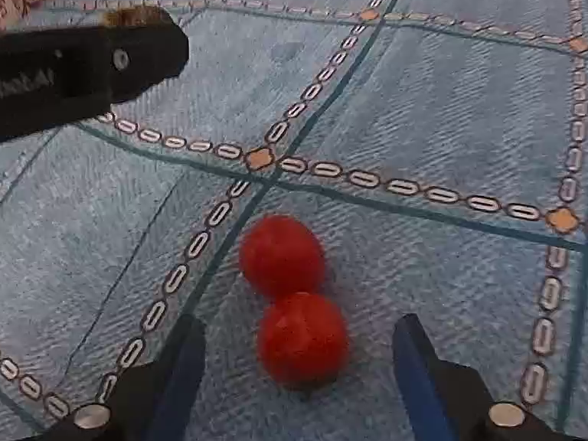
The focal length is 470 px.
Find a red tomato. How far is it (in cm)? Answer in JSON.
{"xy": [281, 254], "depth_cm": 14.0}
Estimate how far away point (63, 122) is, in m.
0.080
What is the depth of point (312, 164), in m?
0.193
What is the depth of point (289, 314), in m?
0.128
